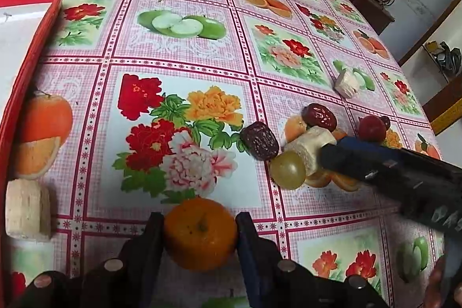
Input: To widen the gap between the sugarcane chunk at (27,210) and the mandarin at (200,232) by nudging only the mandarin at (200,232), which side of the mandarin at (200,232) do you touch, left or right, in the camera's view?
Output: left
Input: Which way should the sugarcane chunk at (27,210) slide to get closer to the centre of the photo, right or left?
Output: right
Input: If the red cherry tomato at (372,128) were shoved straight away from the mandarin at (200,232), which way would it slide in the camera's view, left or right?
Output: right
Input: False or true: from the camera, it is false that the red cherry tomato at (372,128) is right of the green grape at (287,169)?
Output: false
